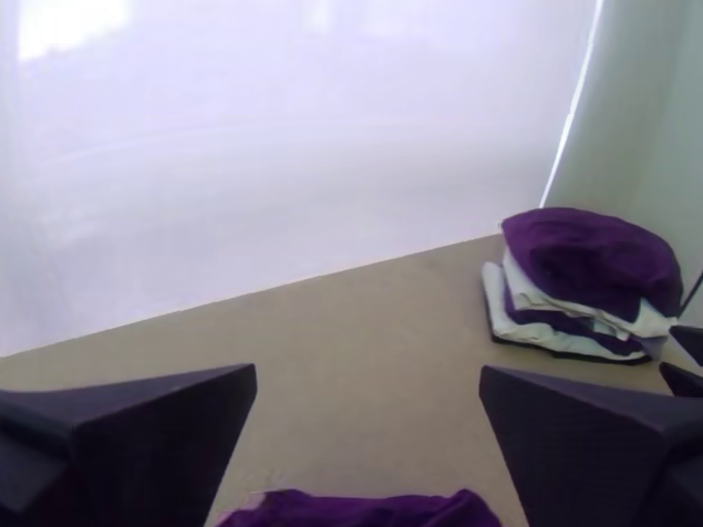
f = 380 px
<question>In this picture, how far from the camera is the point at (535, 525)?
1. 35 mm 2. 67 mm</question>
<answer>2. 67 mm</answer>
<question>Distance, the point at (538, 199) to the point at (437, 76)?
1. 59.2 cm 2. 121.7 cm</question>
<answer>1. 59.2 cm</answer>
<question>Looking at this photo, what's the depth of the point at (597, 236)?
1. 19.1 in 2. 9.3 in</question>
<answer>1. 19.1 in</answer>
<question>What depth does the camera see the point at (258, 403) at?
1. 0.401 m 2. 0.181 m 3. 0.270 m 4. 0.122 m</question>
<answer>1. 0.401 m</answer>
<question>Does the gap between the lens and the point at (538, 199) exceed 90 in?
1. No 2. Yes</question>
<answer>1. No</answer>
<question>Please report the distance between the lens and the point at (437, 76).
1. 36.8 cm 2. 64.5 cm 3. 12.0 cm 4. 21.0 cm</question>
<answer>2. 64.5 cm</answer>
